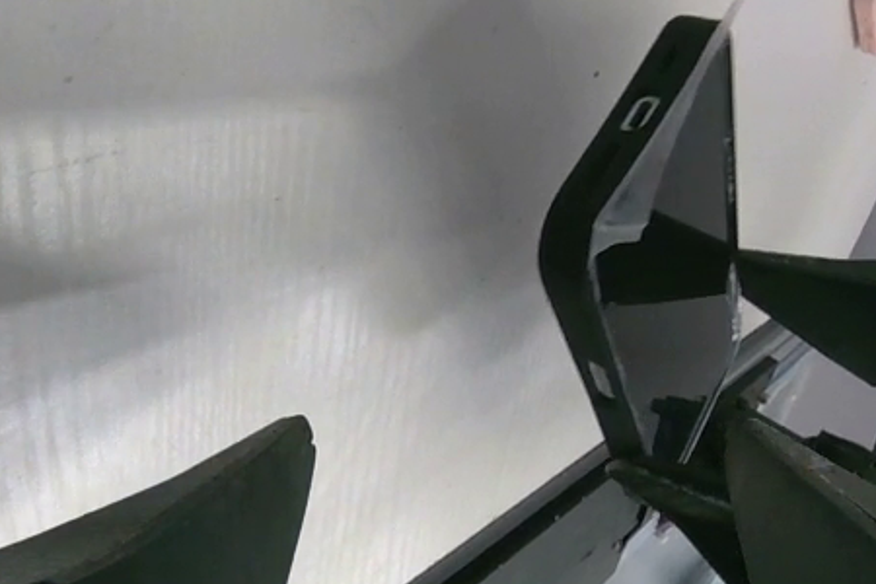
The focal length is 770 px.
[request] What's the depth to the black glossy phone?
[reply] 16 centimeters
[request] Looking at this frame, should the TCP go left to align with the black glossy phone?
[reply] No
